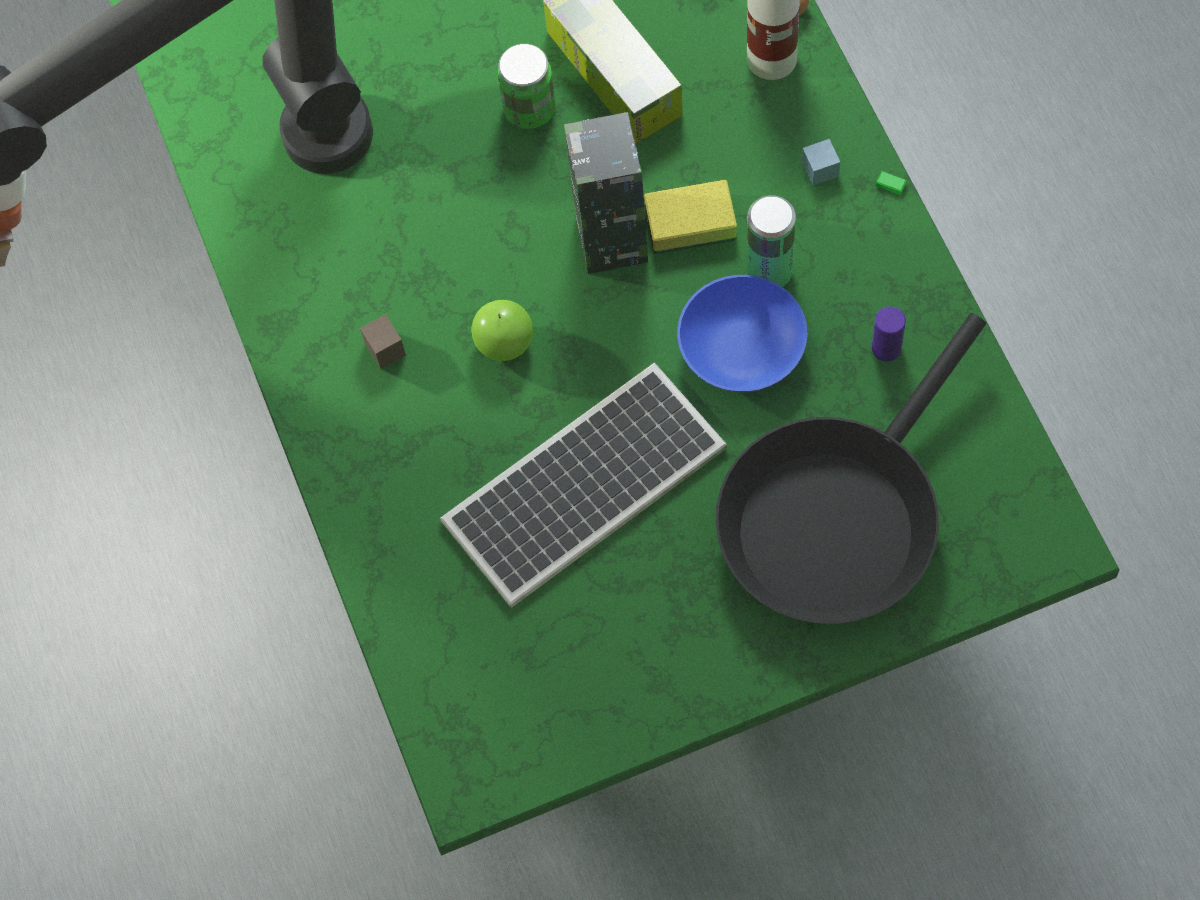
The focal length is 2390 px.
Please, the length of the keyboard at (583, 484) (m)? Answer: I'd guess 0.30 metres.
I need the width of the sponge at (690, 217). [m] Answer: Just about 0.10 metres.
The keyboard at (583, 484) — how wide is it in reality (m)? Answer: 0.13 metres, roughly.
